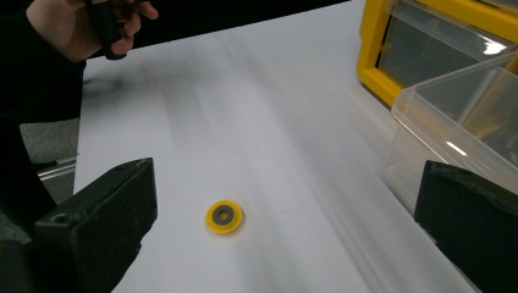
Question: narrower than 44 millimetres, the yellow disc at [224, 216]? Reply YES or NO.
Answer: YES

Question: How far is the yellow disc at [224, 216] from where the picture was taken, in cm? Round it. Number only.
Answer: 22

